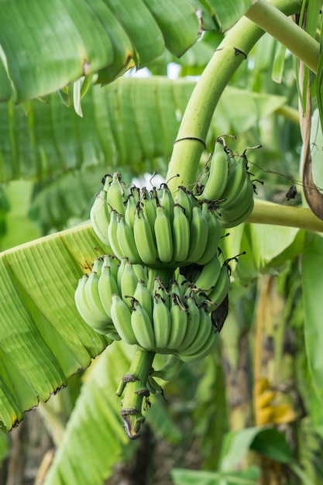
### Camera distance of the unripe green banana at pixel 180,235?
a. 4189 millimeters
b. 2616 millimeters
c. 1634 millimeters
c

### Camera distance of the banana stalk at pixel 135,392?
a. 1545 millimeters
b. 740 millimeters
a

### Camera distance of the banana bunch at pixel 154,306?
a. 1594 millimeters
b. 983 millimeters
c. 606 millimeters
a

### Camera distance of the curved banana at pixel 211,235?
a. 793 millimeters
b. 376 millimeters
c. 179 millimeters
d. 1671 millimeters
d

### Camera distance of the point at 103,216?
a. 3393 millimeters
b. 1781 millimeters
b

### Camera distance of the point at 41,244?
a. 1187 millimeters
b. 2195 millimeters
b

